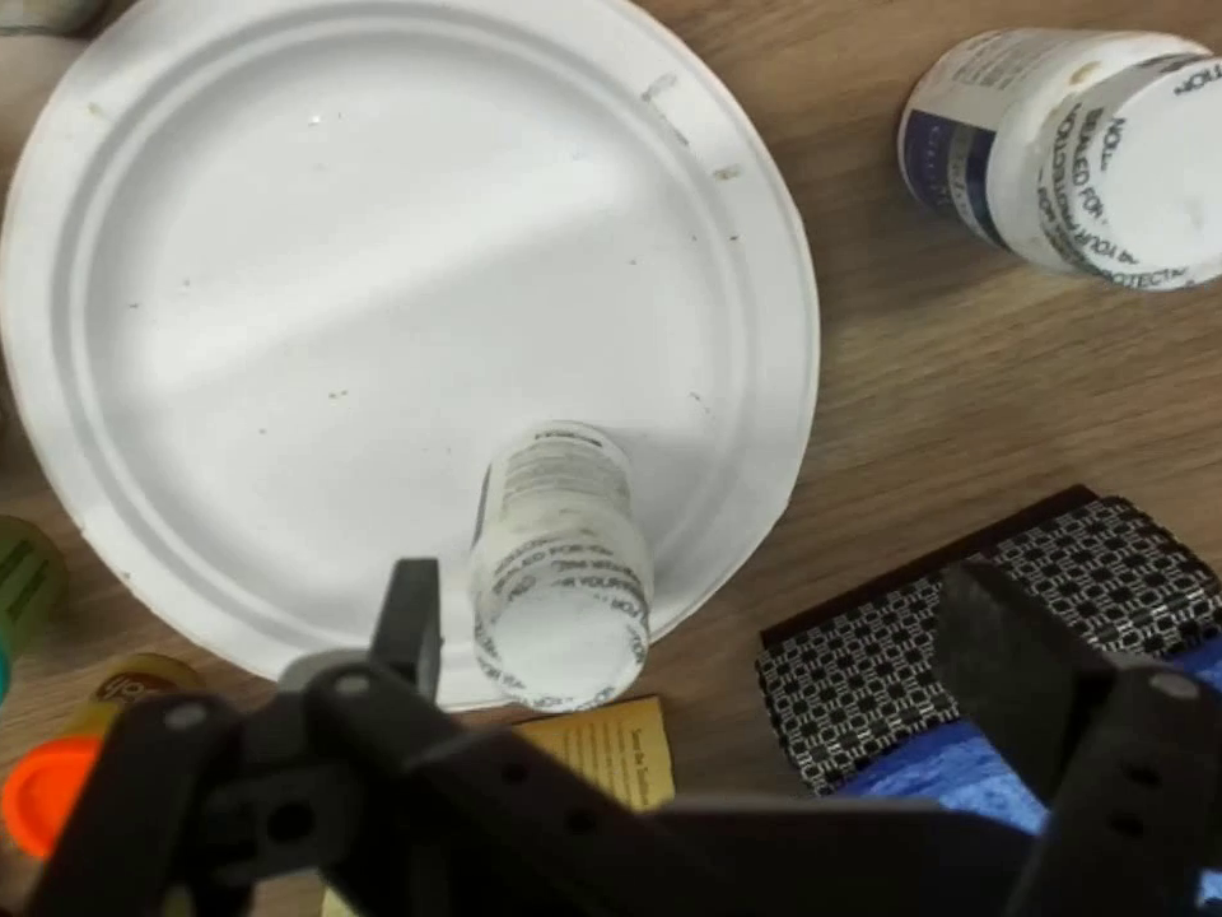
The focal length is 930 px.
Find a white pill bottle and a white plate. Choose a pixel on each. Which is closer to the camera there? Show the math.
White pill bottle: at (1108, 144), depth ≈ 16.1 cm
White plate: at (401, 227), depth ≈ 25.2 cm
Compare the depths: 16.1 < 25.2
Closer: white pill bottle
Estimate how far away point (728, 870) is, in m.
0.085
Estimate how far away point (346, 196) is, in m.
0.249
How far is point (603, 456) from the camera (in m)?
0.265
